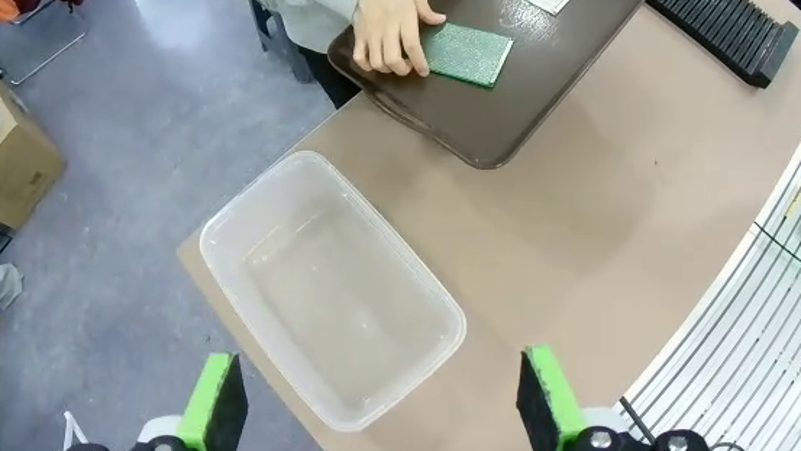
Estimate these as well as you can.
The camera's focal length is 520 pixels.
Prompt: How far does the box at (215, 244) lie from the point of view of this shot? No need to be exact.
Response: 26 in

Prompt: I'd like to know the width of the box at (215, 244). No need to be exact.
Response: 8 in

